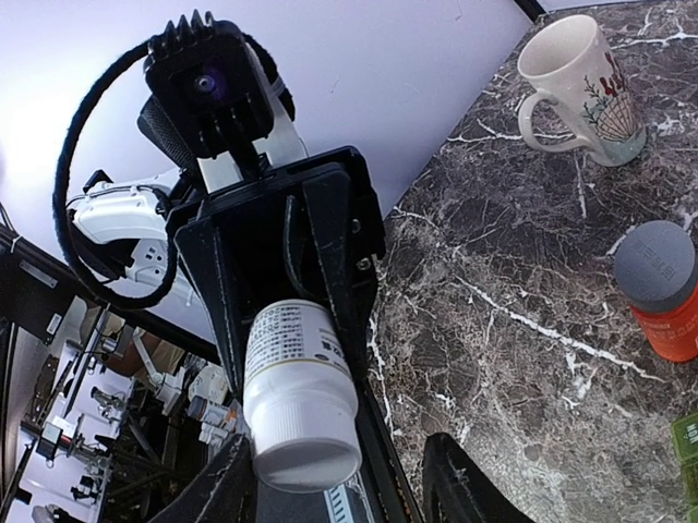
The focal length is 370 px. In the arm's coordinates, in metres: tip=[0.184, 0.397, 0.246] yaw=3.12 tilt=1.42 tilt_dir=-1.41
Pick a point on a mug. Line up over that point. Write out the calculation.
Mug: pixel (609, 131)
Going straight down, the gripper lands at: (340, 451)
Gap right in the picture ≈ 0.179 m
Gap up in the picture ≈ 0.249 m
Picture right, in the arm's axes = (cos(yaw), sin(yaw)) = (cos(3.12), sin(3.12)) = (-1.000, 0.022)
Picture up, in the arm's axes = (-sin(yaw), cos(yaw)) = (-0.022, -1.000)
Move = gap right · picture right + gap up · picture up = 0.179 · (-1.000, 0.022) + 0.249 · (-0.022, -1.000) = (-0.184, -0.245) m
New position = tip + move = (0.184, 0.397) + (-0.184, -0.245) = (0.000, 0.152) m
Distance to move = √((-0.184)² + (-0.245)²) = 0.306 m
Lined up before moving (within 0.02 m)? 0.306 ≥ 0.02, so no
